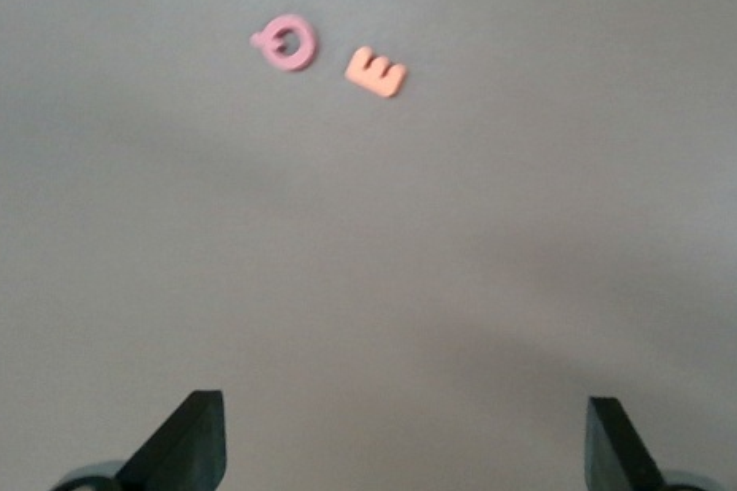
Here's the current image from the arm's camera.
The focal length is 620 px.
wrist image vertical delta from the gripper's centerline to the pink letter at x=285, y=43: Up by 0.136 m.
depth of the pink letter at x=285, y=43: 0.387 m.
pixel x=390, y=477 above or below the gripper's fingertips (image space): Below.
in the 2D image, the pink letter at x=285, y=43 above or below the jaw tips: Above.
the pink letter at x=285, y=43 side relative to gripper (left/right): Left.
